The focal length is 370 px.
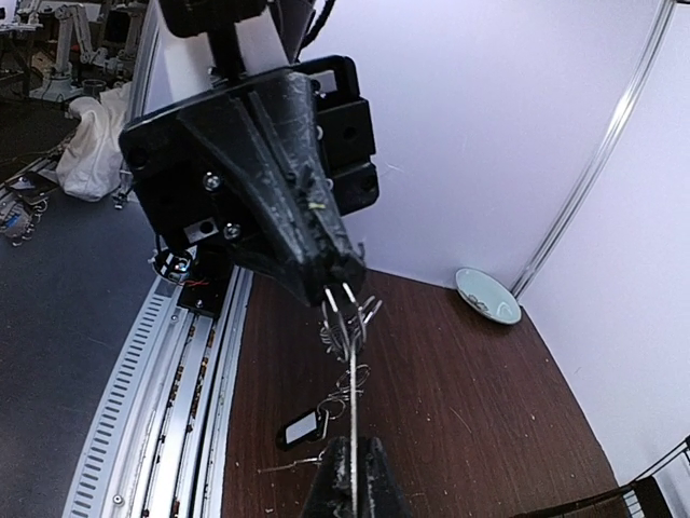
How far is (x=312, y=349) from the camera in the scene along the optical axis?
54.5 centimetres

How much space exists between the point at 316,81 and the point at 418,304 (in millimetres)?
652

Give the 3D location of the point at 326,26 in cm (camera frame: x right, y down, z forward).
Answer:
(-4.3, -41.7, 57.8)

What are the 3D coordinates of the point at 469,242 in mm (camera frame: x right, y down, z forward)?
(297, -33, 873)

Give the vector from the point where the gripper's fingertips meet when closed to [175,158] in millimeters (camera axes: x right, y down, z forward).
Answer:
(-63, -89, 23)

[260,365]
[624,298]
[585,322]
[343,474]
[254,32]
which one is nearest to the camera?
[343,474]

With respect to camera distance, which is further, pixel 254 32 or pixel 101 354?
pixel 101 354

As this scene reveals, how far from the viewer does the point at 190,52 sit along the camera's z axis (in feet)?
0.37

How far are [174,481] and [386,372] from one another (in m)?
0.35

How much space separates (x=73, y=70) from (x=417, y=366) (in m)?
1.36

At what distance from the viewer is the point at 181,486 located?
30.6cm

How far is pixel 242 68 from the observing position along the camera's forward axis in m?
0.12

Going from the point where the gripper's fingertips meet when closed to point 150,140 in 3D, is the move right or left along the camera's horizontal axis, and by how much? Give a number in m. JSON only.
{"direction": "left", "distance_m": 0.070}

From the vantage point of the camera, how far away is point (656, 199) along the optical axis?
580 millimetres

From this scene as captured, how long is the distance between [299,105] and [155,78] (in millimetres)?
666

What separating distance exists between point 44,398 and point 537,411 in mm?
778

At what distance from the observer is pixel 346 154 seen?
0.502ft

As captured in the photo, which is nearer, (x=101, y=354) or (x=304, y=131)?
(x=304, y=131)

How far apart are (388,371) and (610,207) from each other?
2.096 feet

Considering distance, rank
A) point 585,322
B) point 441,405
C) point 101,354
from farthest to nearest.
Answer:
point 585,322, point 441,405, point 101,354

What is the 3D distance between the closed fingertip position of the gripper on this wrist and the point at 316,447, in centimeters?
36.9

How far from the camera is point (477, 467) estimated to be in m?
0.45

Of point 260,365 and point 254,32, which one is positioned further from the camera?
point 260,365

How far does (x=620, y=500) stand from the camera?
0.43 metres

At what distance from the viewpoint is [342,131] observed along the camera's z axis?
0.15 metres

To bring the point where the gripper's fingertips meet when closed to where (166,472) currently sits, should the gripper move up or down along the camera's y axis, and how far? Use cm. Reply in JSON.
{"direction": "down", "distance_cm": 17.6}

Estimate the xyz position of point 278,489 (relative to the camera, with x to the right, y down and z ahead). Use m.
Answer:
(-0.079, 0.261, 0.347)
